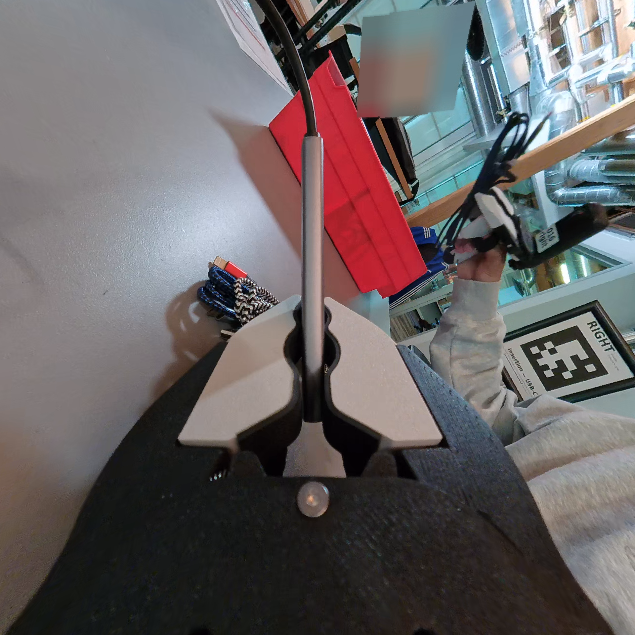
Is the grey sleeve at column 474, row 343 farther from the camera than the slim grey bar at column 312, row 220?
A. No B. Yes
B.
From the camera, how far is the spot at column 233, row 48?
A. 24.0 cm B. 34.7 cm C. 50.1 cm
B.
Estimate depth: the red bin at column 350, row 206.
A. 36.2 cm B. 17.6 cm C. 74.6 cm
A.
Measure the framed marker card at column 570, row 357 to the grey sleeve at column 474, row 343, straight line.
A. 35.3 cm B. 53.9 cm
B.
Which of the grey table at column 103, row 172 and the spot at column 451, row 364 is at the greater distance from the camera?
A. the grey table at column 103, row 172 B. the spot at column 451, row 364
B.
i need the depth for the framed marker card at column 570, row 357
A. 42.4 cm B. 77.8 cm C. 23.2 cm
B.
